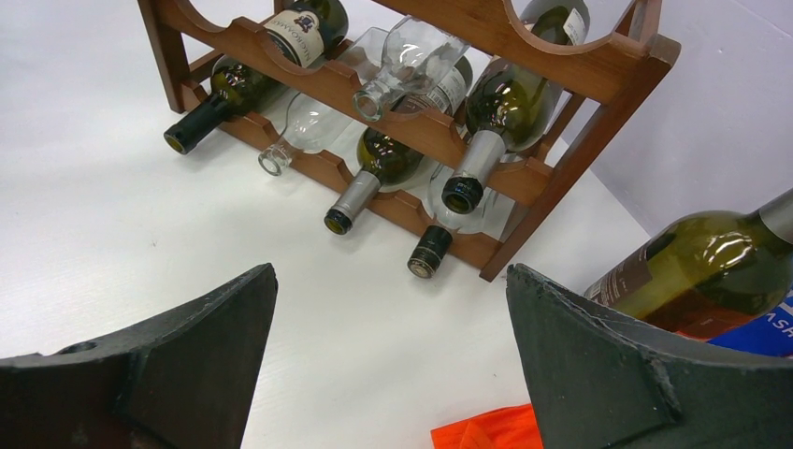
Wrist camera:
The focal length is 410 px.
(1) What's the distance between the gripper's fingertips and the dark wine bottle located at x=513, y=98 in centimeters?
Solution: 24.7 cm
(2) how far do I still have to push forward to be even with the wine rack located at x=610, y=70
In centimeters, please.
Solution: 14.8 cm
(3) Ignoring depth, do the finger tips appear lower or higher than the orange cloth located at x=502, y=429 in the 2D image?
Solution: Higher
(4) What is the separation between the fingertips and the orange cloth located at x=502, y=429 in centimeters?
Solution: 26.4 cm
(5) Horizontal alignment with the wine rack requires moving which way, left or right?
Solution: Right
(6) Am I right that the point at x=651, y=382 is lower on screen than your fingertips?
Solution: Yes
